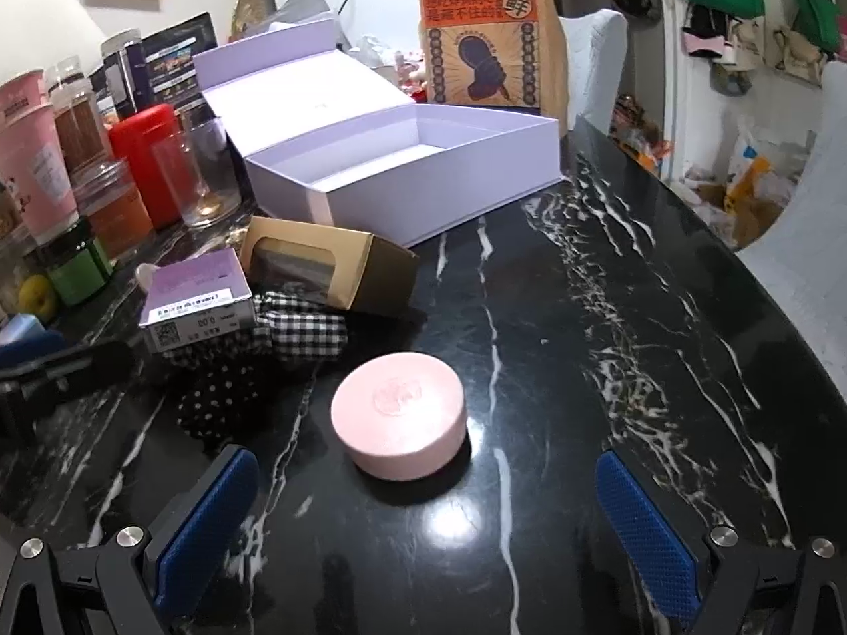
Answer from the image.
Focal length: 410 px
**If a laser dot intended for the round pink puck fell on the red canister, would the dot be off to the right or left of where it should be?**
left

**In image pixel coordinates, with x growing rightward, does the red canister have a smaller x value than the round pink puck?**
yes

